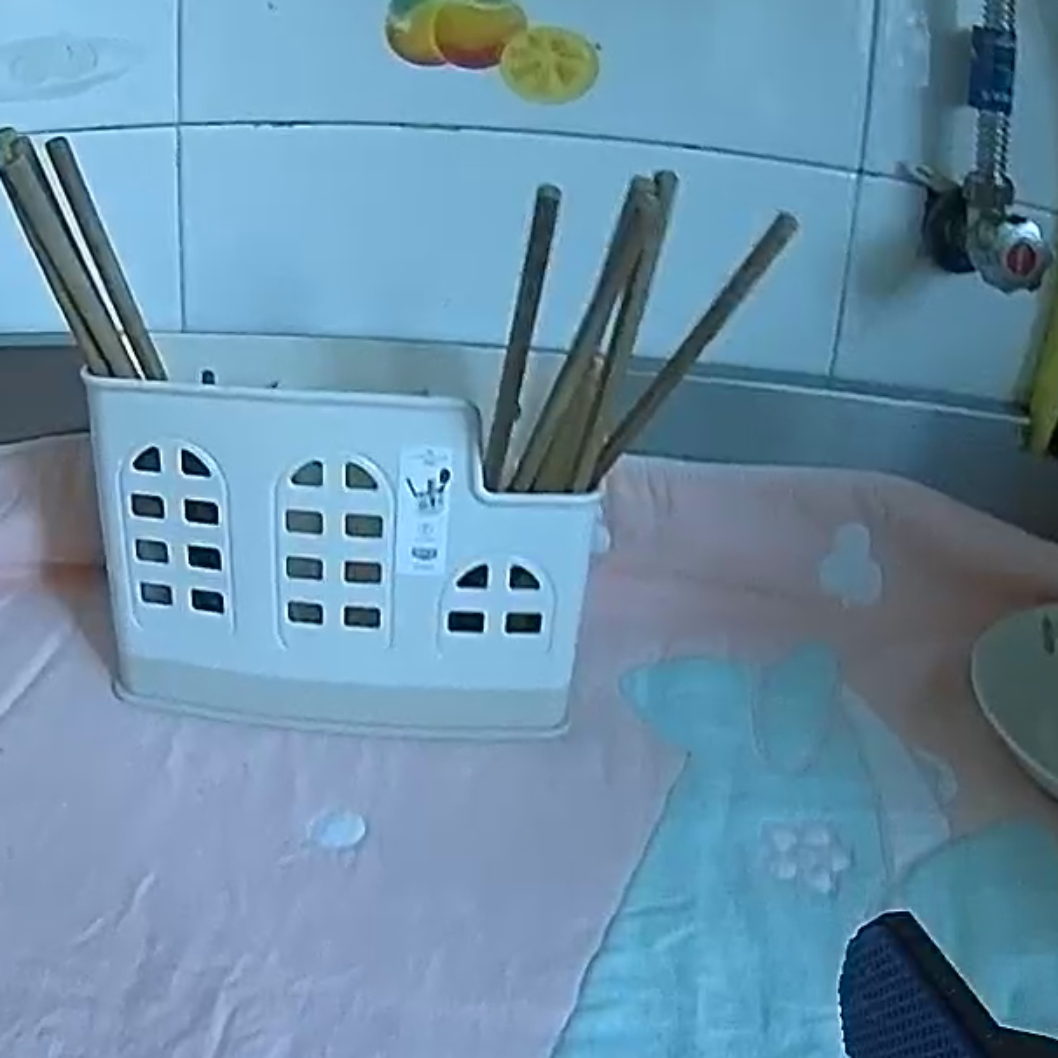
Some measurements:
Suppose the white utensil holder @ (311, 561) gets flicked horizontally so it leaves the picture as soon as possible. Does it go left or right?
left
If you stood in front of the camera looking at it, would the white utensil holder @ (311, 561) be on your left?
no
